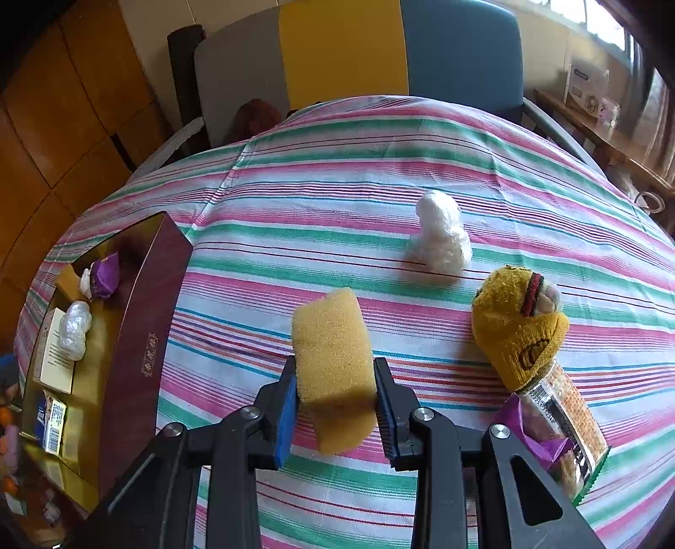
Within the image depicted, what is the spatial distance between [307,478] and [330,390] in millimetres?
75

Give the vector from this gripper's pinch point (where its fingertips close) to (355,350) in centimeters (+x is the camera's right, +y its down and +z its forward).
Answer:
(0.7, -1.3, -1.8)

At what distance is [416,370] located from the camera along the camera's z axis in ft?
0.51

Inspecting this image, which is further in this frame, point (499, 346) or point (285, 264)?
point (285, 264)

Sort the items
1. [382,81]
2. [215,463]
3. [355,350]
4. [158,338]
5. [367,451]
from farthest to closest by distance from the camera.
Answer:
[382,81] > [158,338] > [367,451] > [355,350] > [215,463]

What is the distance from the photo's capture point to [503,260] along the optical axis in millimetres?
187

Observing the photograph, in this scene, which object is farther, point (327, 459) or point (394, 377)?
point (394, 377)

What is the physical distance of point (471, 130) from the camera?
24.0cm

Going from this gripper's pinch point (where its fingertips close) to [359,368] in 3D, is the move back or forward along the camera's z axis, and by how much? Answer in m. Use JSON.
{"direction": "back", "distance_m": 0.025}

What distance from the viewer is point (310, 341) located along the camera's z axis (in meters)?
0.12

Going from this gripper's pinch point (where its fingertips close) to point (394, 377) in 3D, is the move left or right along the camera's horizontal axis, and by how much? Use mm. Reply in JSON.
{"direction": "right", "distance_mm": 36}

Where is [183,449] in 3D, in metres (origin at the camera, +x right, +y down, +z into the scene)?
(-0.048, 0.048, 0.060)

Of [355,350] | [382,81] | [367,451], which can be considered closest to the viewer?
[355,350]

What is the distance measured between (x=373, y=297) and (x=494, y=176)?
212mm

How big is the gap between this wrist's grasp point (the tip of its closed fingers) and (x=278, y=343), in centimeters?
6.2

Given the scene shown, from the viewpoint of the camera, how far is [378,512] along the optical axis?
0.11 meters

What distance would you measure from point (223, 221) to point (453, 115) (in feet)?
1.00

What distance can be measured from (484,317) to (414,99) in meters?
0.30

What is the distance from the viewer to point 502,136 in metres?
0.24

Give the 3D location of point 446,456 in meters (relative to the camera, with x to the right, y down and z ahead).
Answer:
(0.031, 0.044, 0.057)

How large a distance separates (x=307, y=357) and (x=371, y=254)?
0.396ft

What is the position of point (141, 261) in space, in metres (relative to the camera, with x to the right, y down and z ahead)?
(-0.234, -0.041, 0.247)

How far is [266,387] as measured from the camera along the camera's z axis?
98mm

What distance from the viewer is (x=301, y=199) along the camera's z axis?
0.845 feet

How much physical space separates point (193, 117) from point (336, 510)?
122.6 cm

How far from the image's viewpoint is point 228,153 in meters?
0.35

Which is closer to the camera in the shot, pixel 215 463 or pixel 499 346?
pixel 215 463
